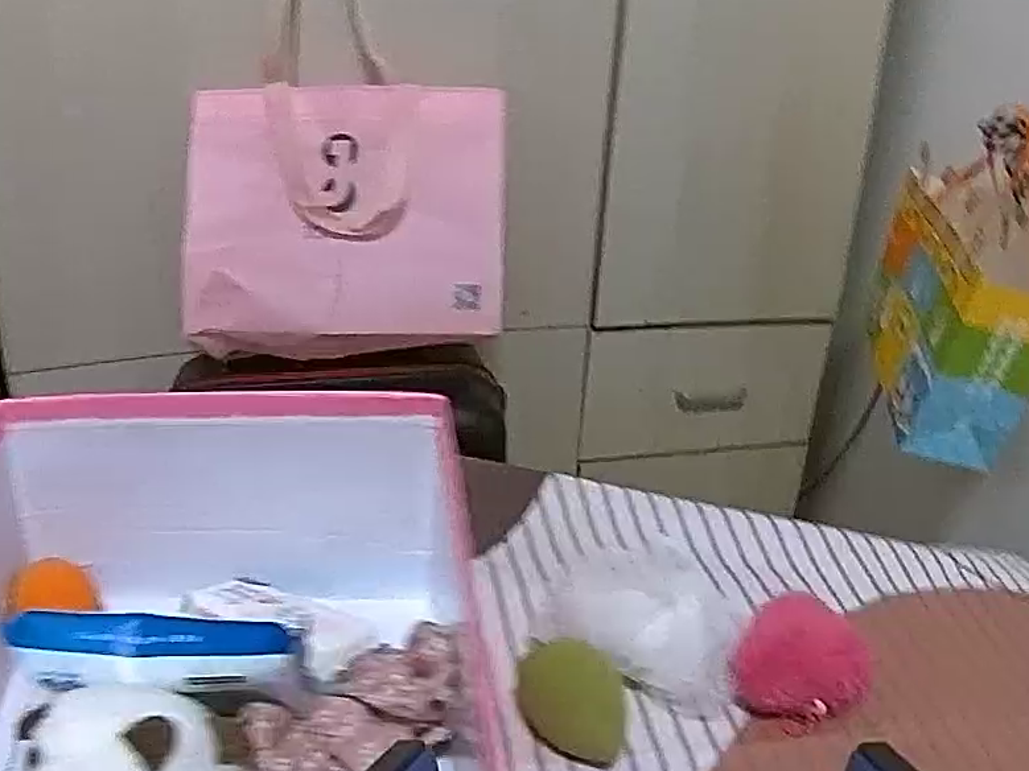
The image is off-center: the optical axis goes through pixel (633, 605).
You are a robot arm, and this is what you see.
Taking the camera as the origin, where is the smooth olive-green egg-shaped toy? Express it as x, y, z in metres along x right, y down, z forward.
(-0.022, 0.067, 0.389)

position of the fluffy white tuft wrt camera, x right, y down, z forward, units metres?
(0.008, 0.037, 0.418)

With axes x right, y down, z forward, give the vector in metres that goes from the camera to the fuzzy pink pompom.
(0.073, 0.054, 0.421)

